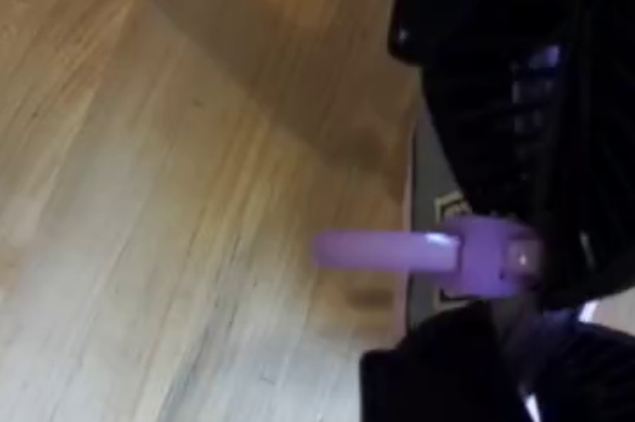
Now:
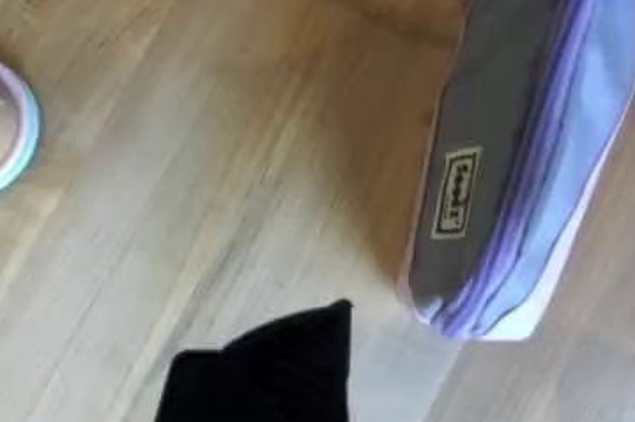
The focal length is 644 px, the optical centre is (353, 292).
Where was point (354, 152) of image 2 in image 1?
[338, 211]
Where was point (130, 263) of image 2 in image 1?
[88, 371]
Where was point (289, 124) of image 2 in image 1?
[258, 185]
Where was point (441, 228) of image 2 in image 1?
moved
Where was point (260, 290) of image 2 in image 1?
[244, 388]
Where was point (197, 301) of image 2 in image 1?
[171, 408]
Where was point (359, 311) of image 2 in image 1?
hidden
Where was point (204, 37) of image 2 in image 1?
[149, 94]
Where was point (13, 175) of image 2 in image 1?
out of view
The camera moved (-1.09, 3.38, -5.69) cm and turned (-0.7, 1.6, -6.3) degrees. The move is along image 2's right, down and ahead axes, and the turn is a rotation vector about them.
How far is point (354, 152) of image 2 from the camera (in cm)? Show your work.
Match in image 1: (338, 211)
Lens distortion: small
Without the rotation = (338, 211) rotated by (0.7, -1.6, 6.3) degrees = (329, 201)
Shift in y = 201 - 152 = 49 px
Pixels from centre = 201 - 292 = -91 px
Depth = (focal length × move down - pixels from centre × move ahead) / shift = (644 × 3.38 - (-91) × (-5.69)) / 49 = (2176.72 - 517.79) / 49 = 1658.93 / 49 = 33.9 cm
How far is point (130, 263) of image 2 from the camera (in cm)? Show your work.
Match in image 1: (88, 371)
Lens distortion: small
Without the rotation = (88, 371) rotated by (0.7, -1.6, 6.3) degrees = (60, 333)
Shift in x = 60 - 130 = -70 px
Pixels from centre = 60 - 353 = -293 px
Depth = (focal length × move right - pixels from centre × move ahead) / shift = (644 × (-1.09) - (-293) × (-5.69)) / (-70) = (-701.96 - 1667.17) / (-70) = -2369.13 / (-70) = 33.8 cm
